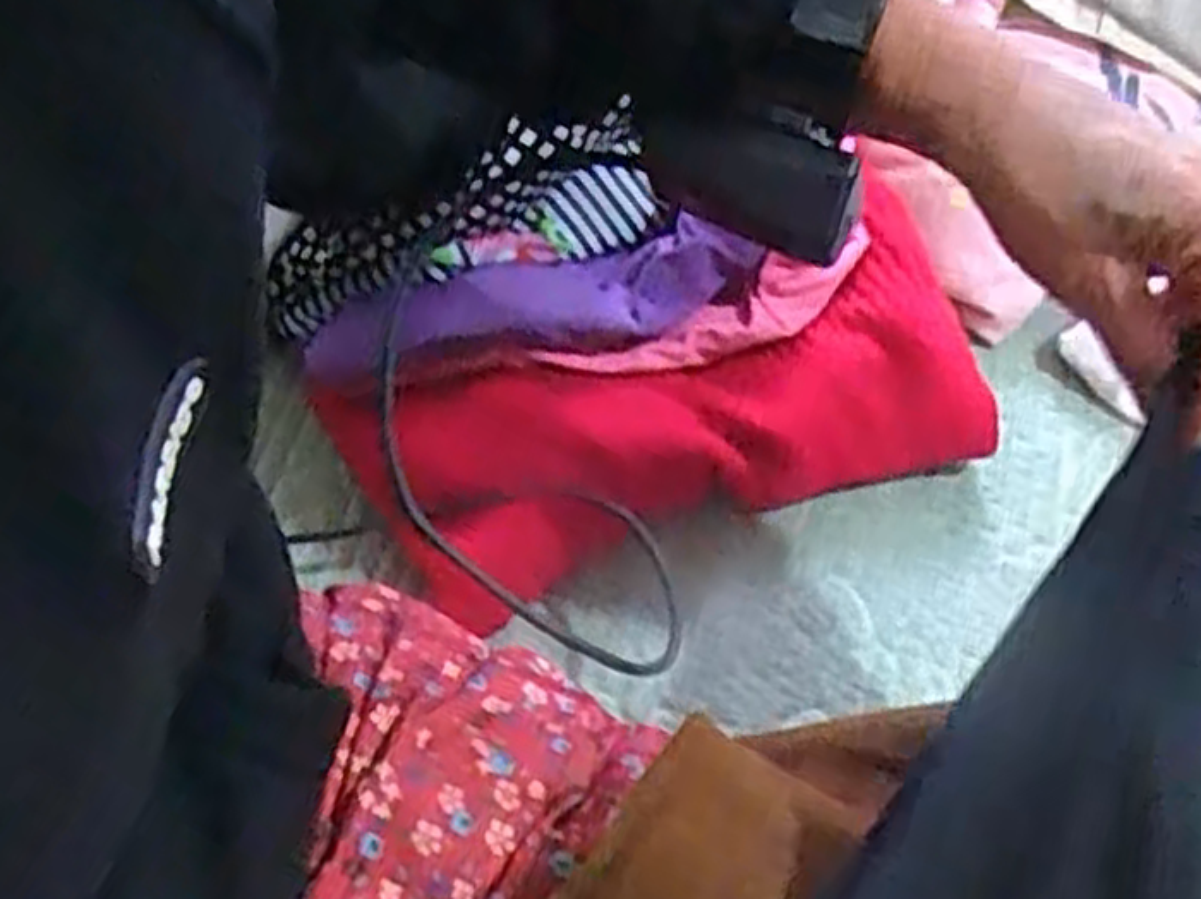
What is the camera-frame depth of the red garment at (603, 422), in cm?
59.1
